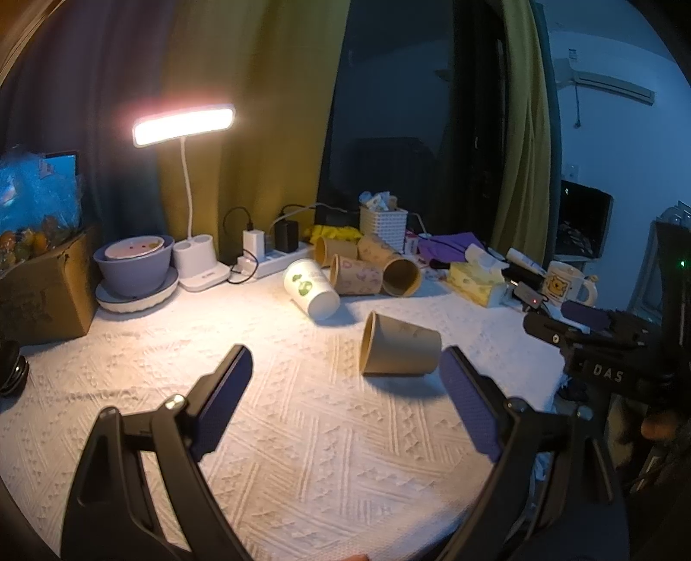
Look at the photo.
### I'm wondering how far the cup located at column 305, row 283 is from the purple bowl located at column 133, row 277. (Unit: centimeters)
~29 cm.

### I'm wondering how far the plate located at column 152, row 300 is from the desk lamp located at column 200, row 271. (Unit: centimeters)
~13 cm.

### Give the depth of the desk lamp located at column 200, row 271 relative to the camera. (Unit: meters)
~0.46 m.

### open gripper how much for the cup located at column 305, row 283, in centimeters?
~6 cm.

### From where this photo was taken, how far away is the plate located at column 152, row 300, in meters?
~0.34 m.

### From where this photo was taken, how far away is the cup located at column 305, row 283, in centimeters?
~38 cm.

